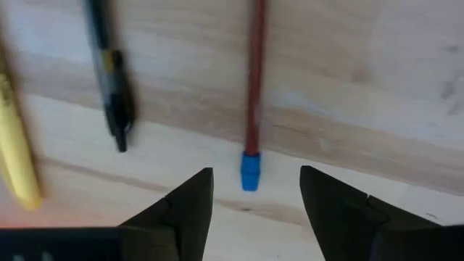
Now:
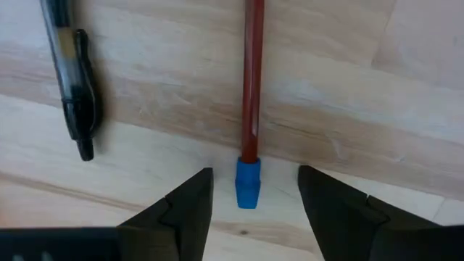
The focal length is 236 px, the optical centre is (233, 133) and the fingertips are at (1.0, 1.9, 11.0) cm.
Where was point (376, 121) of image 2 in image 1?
[353, 123]
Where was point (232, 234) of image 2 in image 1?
[236, 210]
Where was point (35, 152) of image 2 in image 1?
[81, 144]
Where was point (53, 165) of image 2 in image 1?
[94, 154]
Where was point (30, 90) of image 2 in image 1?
[77, 96]
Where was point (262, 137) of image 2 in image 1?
[262, 135]
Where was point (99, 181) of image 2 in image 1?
[131, 168]
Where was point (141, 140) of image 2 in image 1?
[165, 136]
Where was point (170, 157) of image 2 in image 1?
[188, 149]
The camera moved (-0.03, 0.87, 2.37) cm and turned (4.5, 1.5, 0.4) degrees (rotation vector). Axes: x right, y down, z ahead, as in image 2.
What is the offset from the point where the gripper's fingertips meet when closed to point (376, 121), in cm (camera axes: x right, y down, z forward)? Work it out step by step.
Same point in image 1: (353, 123)
Lens distortion: small
Without the rotation = (353, 123) rotated by (-4.5, -1.5, -0.4) degrees = (345, 141)
Disparity in x = 345 - 376 = -31 px
Pixels from centre = 345 - 233 = 112 px
Depth = (focal length * move right - pixels from centre * move ahead) / disparity = (236 * (-0.03) - 112 * 2.37) / (-31) = (-7.08 - 265.44) / (-31) = -272.52 / (-31) = 8.8 cm
Right of the camera = (x - centre x) * depth / focal length = (376 - 233) * 8.8 / 236 = 5.3 cm
Down from the camera = (y - centre y) * depth / focal length = (121 - 133) * 8.8 / 236 = -0.4 cm
From the fingertips = (right, down, depth) - fingertips = (5.3, -0.4, 8.8) - (1.0, 1.9, 11.0) = (4.3, -2.3, -2.2) cm
If I closed now, would that point be between the fingertips? no
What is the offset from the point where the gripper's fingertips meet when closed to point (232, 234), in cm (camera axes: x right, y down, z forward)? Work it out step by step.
Same point in image 1: (236, 210)
Lens distortion: small
Without the rotation = (236, 210) rotated by (-4.5, -1.5, -0.4) degrees = (230, 231)
Disparity in y = 231 - 234 = -3 px, too small to triangulate
Estimated depth ~ 11.5 cm
Right of the camera = (x - centre x) * depth / focal length = (232 - 233) * 11.5 / 236 = 0.0 cm
Down from the camera = (y - centre y) * depth / focal length = (234 - 133) * 11.5 / 236 = 4.9 cm
From the fingertips = (right, down, depth) - fingertips = (0.0, 4.9, 11.5) - (1.0, 1.9, 11.0) = (-1.0, 3.0, 0.5) cm
If I closed now, would that point be between the fingertips? no
